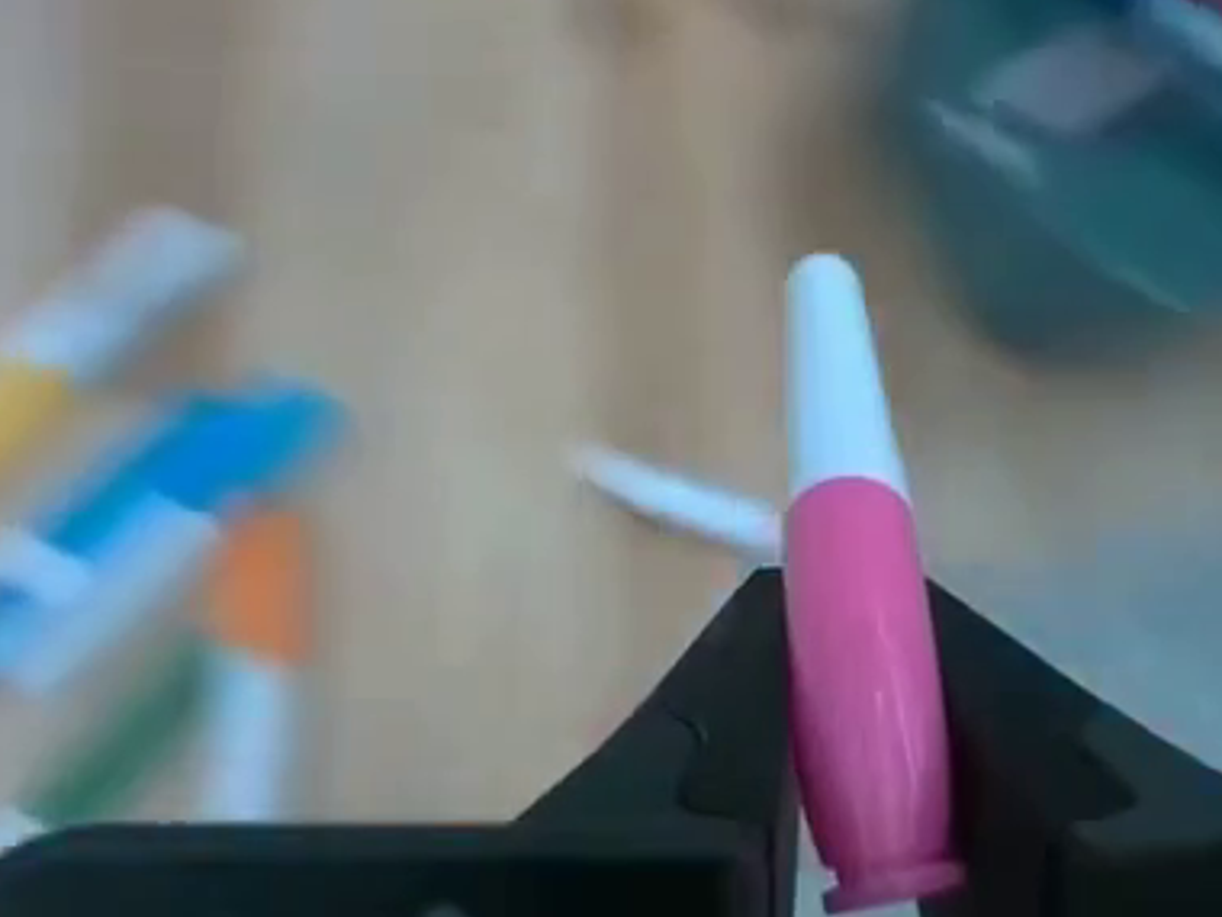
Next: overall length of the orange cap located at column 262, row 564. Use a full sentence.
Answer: The actual length of the orange cap located at column 262, row 564 is close to 3.2 cm.
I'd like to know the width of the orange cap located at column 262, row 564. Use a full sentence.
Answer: A gripper closing on the orange cap located at column 262, row 564 needs an opening of about 2.2 cm.
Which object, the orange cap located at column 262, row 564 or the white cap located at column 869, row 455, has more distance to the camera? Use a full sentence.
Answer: For the orange cap located at column 262, row 564 versus the white cap located at column 869, row 455, the deeper object is the orange cap.
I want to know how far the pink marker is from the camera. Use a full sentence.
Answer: The camera sees the pink marker at a depth of 8.4 cm.
